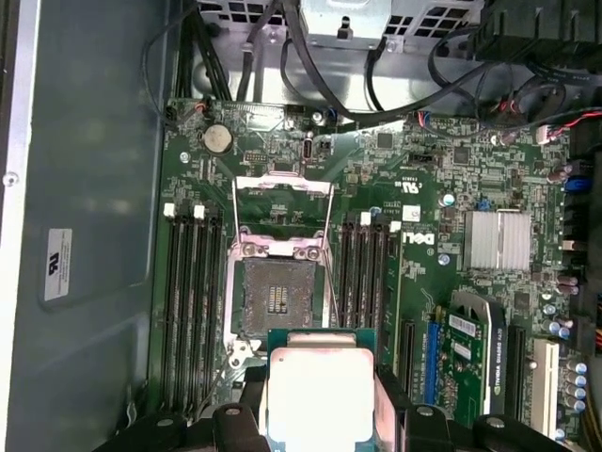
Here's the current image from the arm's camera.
Query: At what distance from the camera does the socket at x=273, y=296 appear? Round it.
Result: 27 cm
Query: Distance of the motherboard at x=414, y=187 from the lens? Round it.
Result: 28 cm
Query: distance from camera to the point at x=100, y=292? Round it.
Result: 20 cm
Query: Quick one: depth of the point at x=200, y=338? Round it.
Result: 27 cm
Query: Find out if the point at x=219, y=242 is farther than 14 cm from the camera
Return a boolean.
Result: true
